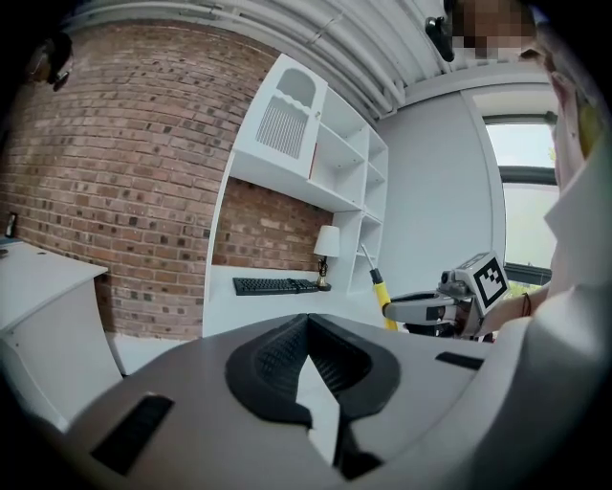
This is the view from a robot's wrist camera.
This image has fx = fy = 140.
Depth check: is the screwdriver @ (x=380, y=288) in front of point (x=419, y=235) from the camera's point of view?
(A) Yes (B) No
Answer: (A)
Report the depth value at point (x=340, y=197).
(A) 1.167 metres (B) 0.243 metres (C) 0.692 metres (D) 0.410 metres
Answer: (C)
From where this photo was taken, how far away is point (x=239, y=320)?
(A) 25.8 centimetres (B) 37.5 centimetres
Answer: (B)
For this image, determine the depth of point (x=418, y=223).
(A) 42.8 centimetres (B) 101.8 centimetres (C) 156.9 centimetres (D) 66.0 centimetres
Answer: (B)
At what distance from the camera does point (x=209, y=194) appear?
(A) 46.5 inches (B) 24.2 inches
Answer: (B)
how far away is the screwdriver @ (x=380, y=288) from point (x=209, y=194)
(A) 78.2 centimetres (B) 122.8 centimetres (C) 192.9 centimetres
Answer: (A)
